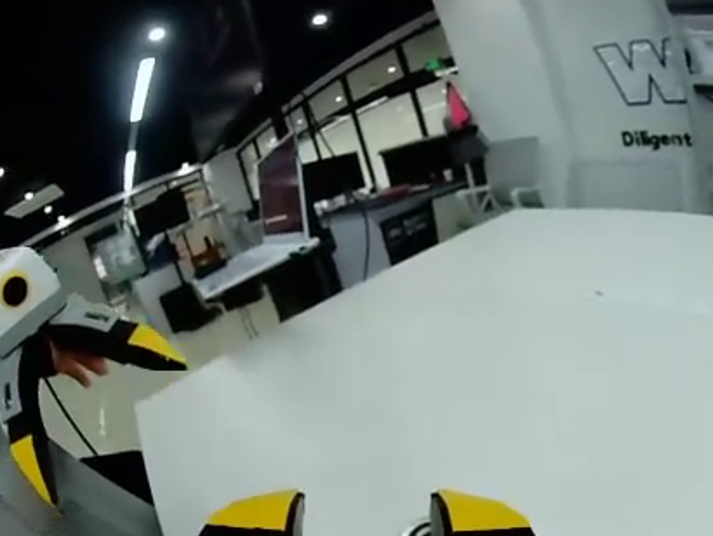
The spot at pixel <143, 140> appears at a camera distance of 381.8 cm.
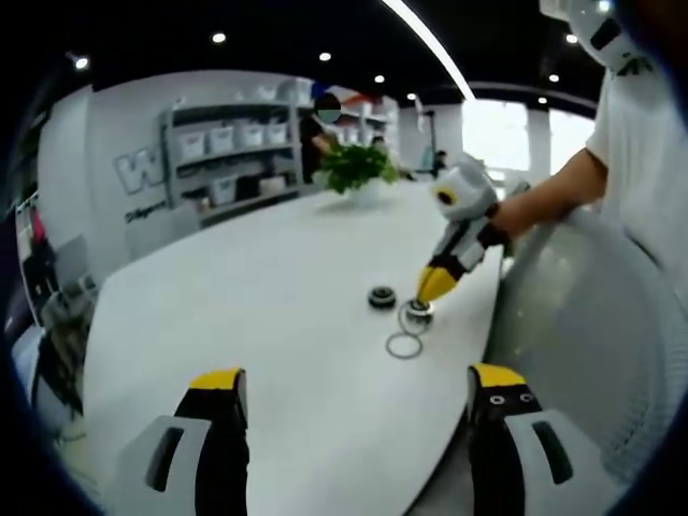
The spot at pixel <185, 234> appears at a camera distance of 97.9 cm.
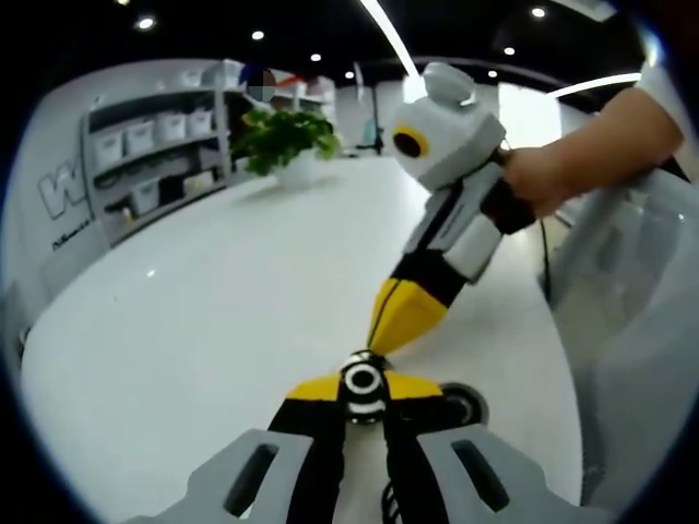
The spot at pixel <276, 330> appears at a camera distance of 18.7 cm.
